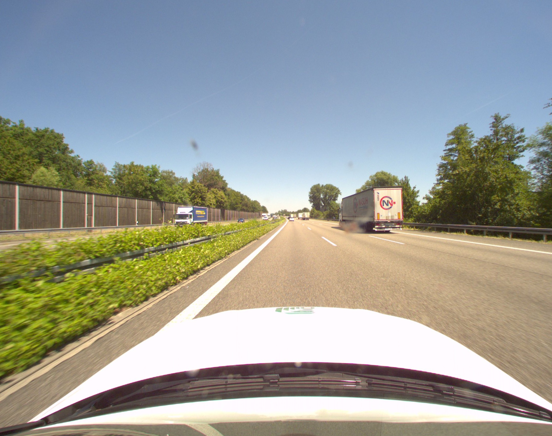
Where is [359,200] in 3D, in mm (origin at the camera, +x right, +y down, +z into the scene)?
(8942, -1868, 25182)

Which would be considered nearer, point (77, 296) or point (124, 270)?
point (77, 296)

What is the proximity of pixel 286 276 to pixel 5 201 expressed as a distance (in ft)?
92.3

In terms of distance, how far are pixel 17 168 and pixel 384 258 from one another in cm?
4661

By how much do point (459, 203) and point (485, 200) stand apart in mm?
3024

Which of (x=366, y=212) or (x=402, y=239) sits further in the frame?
(x=366, y=212)

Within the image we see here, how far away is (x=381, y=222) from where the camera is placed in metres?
19.3

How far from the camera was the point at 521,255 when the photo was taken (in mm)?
8189

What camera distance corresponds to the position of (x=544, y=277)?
5239 mm

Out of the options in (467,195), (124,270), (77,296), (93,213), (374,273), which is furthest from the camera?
(93,213)

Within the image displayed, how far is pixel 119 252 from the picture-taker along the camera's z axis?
5.98m

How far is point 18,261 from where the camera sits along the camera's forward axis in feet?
13.0

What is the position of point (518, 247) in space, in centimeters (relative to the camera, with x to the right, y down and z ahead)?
(1093, 132, 1014)

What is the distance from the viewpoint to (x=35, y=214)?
24.5m

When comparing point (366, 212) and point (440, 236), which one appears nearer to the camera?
point (440, 236)

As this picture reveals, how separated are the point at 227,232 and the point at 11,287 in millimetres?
11313

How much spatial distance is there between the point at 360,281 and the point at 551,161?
19812 mm

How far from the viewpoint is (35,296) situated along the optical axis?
328 cm

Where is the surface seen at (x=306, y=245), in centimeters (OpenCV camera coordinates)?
(171, 149, 1325)

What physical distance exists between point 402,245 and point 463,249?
251cm

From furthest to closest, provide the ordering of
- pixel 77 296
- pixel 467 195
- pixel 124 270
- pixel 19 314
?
pixel 467 195 → pixel 124 270 → pixel 77 296 → pixel 19 314

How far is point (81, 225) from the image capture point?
29561 mm

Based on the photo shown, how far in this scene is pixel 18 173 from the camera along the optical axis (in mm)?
36432
